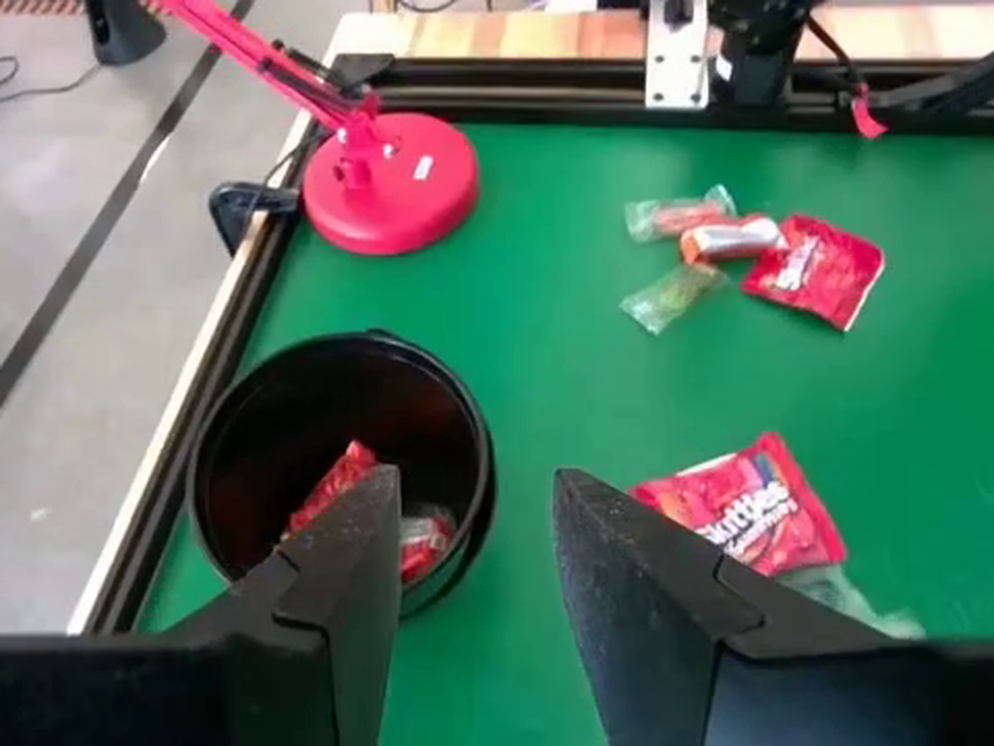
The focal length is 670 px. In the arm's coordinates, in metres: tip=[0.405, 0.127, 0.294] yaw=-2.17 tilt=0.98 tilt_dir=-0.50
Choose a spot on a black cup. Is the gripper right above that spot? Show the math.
Black cup: at (351, 386)
Where the gripper would land: (524, 743)
Gap right in the picture ≈ -0.082 m
Gap up in the picture ≈ 0.174 m
Picture right, in the arm's axes = (cos(yaw), sin(yaw)) = (cos(-2.17), sin(-2.17)) = (-0.564, -0.826)
Picture up, in the arm's axes = (-sin(yaw), cos(yaw)) = (0.826, -0.564)
Move = gap right × picture right + gap up × picture up = -0.082 × (-0.564, -0.826) + 0.174 × (0.826, -0.564) = (0.190, -0.030) m
New position = tip + move = (0.405, 0.127) + (0.190, -0.030) = (0.595, 0.097) m
Length of the move = √(0.190² + (-0.030)²) = 0.192 m
Lined up (within 0.02 m)? 0.192 ≥ 0.02, so no
